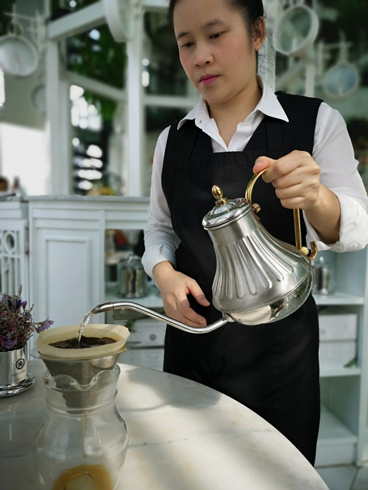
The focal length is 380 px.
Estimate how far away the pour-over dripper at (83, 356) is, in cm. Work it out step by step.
Opposite edges: (33, 350), (125, 350)
Physical size ≈ 10.4 cm
Size in the image = 125 − 33 = 92 px
Distance from the camera = focal length × physical size / size in the image = 380 × 10.4 / 92 = 43.0 cm
